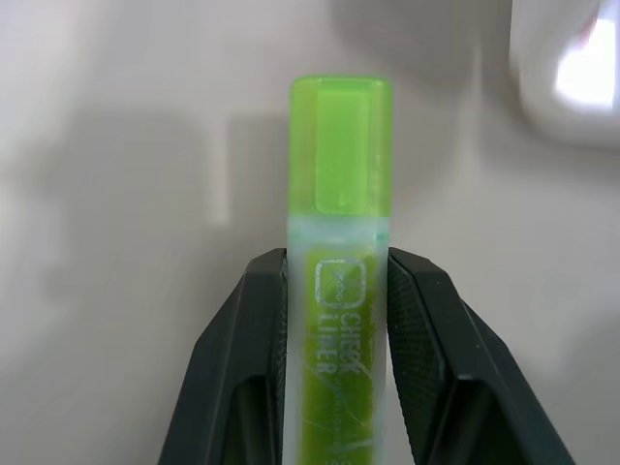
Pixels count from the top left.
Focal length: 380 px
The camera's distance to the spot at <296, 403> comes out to 8.4cm.
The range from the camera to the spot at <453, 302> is 6.8cm.
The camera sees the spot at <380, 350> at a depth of 8.5cm.
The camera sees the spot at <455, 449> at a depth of 6.3cm.
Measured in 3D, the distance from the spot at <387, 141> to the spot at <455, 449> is 6.3cm.
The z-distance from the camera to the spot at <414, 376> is 6.9cm.
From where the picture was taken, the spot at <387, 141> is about 8.8cm away.
